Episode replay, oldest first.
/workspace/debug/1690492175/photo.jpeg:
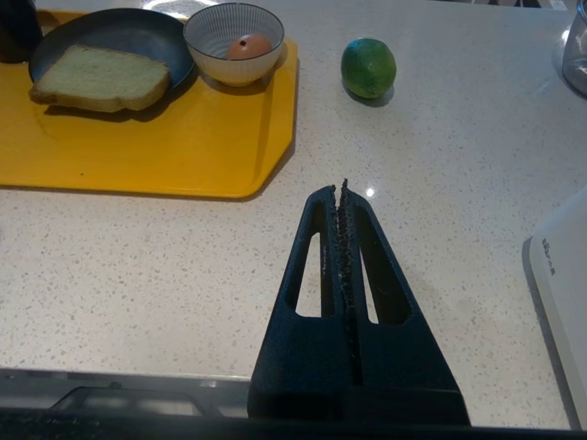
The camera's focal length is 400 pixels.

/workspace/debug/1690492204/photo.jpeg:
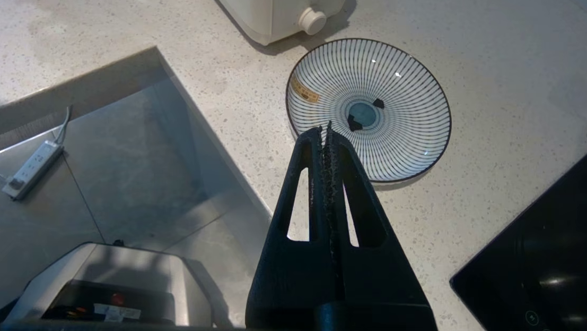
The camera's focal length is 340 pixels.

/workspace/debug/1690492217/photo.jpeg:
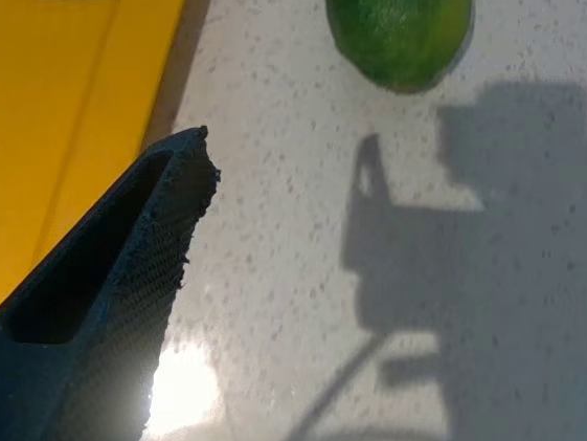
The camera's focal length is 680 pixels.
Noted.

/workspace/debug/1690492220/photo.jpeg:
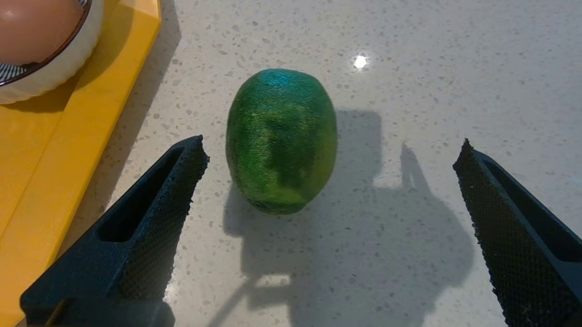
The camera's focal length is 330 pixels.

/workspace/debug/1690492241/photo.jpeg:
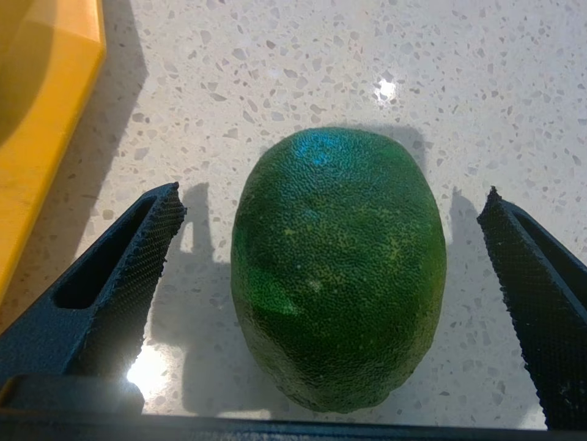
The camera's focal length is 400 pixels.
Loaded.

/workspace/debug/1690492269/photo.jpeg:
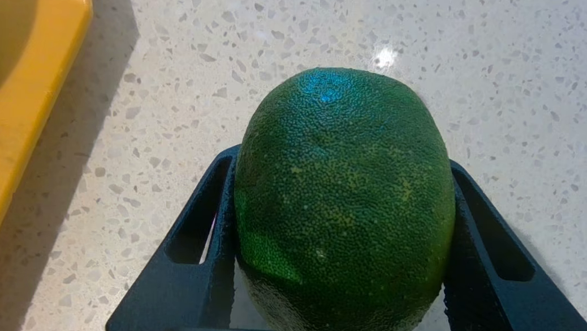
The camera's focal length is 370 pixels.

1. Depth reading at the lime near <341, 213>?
7.8 cm
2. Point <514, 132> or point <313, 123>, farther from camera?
point <514, 132>
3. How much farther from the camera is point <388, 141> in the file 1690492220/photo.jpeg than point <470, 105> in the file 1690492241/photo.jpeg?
6.8 cm
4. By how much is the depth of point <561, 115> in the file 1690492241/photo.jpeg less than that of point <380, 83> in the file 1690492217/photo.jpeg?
11.2 cm
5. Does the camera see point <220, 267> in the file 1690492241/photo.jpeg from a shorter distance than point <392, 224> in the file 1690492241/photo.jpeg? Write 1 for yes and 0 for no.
0
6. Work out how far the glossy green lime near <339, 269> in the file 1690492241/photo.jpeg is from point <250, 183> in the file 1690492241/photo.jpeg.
3.7 cm
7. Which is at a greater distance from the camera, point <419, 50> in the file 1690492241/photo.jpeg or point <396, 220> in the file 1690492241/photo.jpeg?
point <419, 50> in the file 1690492241/photo.jpeg
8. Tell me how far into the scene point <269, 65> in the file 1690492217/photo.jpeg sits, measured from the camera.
32.5 cm
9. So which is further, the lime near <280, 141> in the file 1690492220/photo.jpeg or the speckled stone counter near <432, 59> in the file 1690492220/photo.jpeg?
the speckled stone counter
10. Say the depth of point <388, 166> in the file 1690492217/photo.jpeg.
32.0 cm
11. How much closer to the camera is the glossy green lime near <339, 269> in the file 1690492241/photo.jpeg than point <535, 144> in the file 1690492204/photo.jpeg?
32.2 cm
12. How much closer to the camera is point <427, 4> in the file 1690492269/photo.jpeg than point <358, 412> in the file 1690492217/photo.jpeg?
13.8 cm
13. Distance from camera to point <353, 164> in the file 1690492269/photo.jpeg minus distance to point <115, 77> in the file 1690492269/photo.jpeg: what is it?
-6.9 cm
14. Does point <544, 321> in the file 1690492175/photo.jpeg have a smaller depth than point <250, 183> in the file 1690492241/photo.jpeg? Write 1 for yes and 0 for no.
0
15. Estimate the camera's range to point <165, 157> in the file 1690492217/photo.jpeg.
11.6 cm
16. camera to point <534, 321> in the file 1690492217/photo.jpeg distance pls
31.3 cm
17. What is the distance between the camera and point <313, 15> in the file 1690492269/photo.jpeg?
16.5 cm
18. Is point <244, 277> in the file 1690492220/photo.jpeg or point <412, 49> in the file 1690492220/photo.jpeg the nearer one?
point <244, 277> in the file 1690492220/photo.jpeg
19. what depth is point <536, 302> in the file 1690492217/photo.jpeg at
31.3 cm
